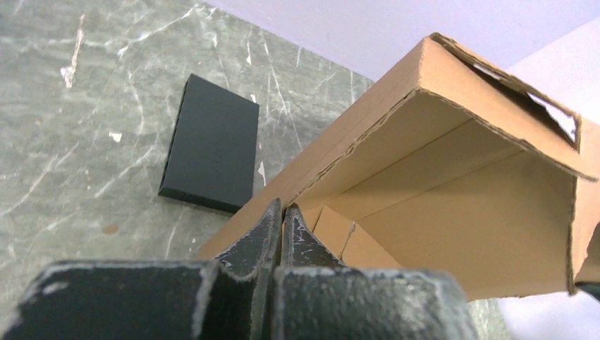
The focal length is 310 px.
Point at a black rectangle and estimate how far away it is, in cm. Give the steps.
Position in the image: (209, 166)
Endpoints: (173, 134), (255, 154)
Size in pixels = √((255 - 173)² + (154 - 134)²) = 84 px
Actual size ≈ 10.0 cm
Depth = focal length · actual size / size in pixels = 310 · 10.0 / 84 = 36.9 cm
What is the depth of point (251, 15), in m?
0.527
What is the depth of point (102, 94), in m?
0.327
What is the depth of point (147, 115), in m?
0.349
